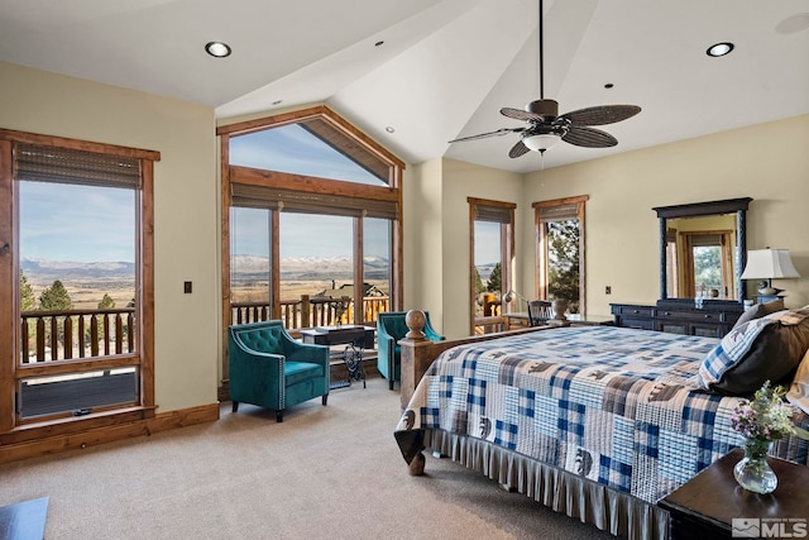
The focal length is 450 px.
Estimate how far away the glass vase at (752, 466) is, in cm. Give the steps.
Edge pixels: (755, 439), (755, 493)
Real span ~ 15.8 cm
Apparent span = 493 - 439 = 54 px
Depth = focal length * real span / apparent span = 450 * 15.8 / 54 = 131.7 cm
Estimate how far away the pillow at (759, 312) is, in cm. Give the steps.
Edge pixels: (733, 326), (785, 306)
Real span ~ 33.9 cm
Apparent span = sqrt((785 - 733)**2 + (326 - 306)**2) = 56 px
Depth = focal length * real span / apparent span = 450 * 33.9 / 56 = 272.4 cm
